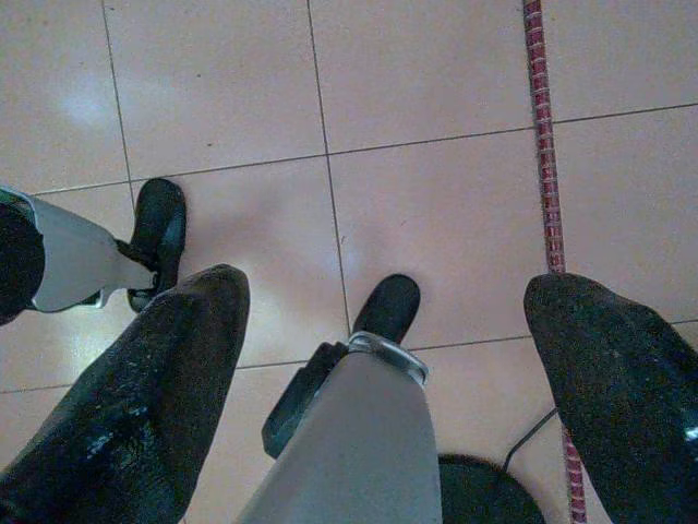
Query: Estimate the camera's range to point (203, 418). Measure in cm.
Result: 7.5
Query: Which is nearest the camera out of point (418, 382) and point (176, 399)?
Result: point (176, 399)
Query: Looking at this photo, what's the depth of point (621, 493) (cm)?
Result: 7.0
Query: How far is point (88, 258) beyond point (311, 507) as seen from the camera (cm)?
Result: 27.2
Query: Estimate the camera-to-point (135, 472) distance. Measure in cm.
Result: 5.7
